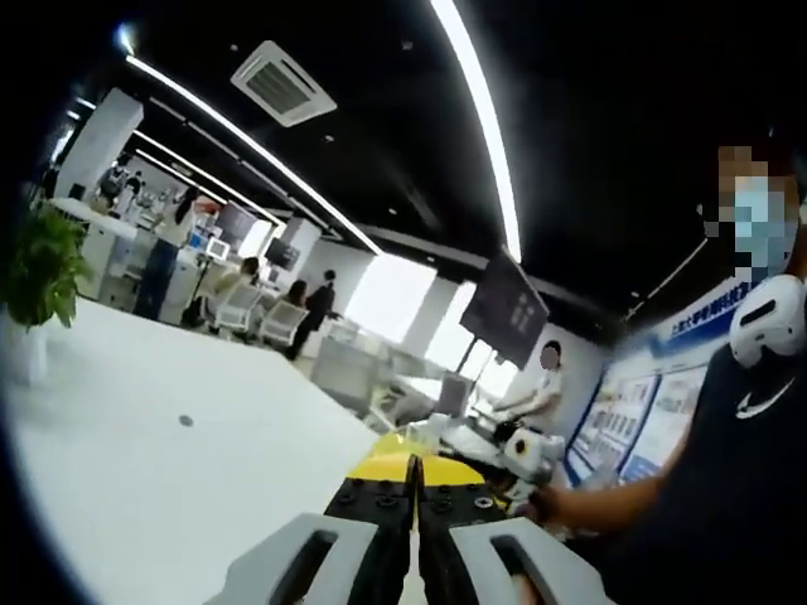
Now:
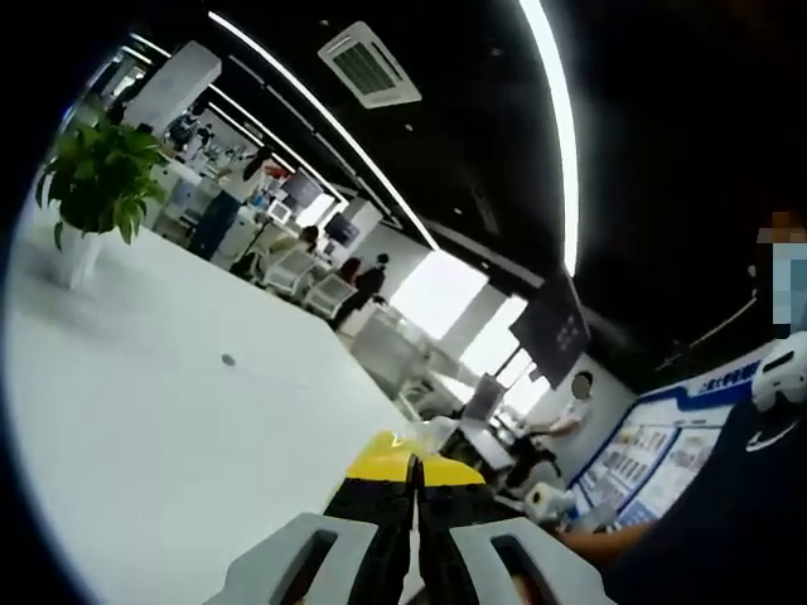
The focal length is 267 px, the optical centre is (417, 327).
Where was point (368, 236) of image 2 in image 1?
[310, 254]
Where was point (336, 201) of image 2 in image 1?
[273, 225]
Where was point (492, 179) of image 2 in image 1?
[421, 173]
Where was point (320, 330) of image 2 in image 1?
[276, 364]
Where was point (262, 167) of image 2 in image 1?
[192, 207]
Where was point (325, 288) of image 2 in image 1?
[277, 316]
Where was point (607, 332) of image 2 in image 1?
[565, 297]
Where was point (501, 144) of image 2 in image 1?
[424, 137]
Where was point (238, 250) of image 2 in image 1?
[186, 295]
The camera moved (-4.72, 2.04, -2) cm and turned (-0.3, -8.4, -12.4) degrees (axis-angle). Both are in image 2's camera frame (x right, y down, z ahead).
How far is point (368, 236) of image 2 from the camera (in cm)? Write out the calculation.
Match in image 1: (310, 254)
Lens distortion: too large to triangulate
Estimated depth ≈ 642.7 cm
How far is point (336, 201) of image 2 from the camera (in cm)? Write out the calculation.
Match in image 1: (273, 225)
Lens distortion: too large to triangulate
Estimated depth ≈ 572.0 cm
